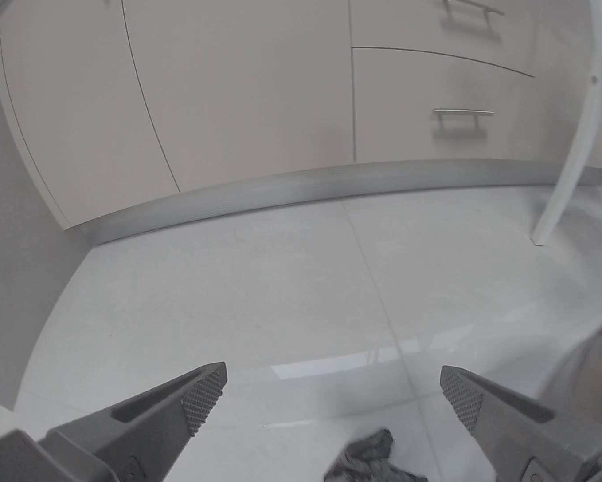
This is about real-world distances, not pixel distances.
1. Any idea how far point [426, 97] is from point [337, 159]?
0.22 metres
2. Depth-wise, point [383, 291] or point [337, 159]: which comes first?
point [383, 291]
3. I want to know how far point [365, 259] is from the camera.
0.40 metres
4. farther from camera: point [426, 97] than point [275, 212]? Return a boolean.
false
